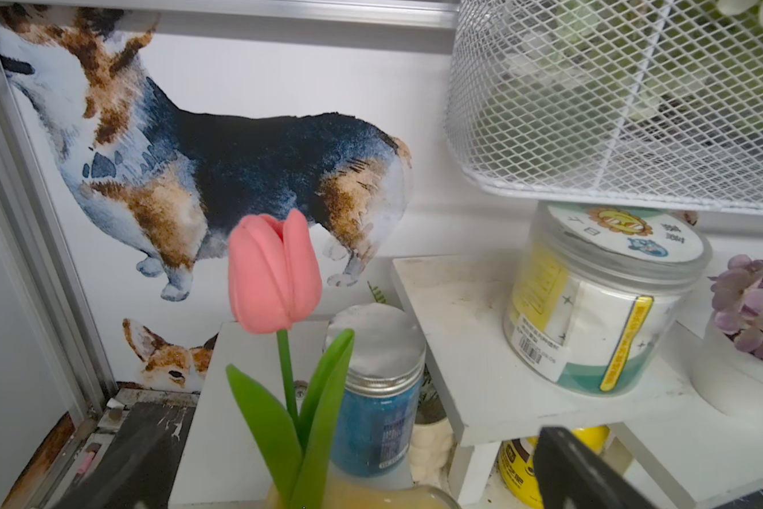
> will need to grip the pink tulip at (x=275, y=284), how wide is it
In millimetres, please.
34 mm
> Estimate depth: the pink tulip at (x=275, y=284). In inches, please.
5.7 in
